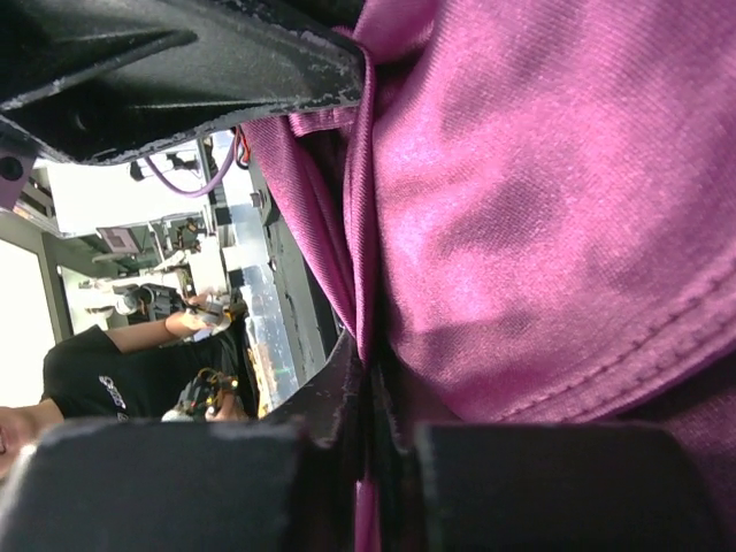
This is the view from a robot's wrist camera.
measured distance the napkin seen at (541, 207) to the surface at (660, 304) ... 2.4cm
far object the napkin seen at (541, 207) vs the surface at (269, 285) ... the surface at (269, 285)
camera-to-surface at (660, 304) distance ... 6.1cm
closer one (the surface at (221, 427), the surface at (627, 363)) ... the surface at (221, 427)
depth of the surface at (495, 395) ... 9.4cm
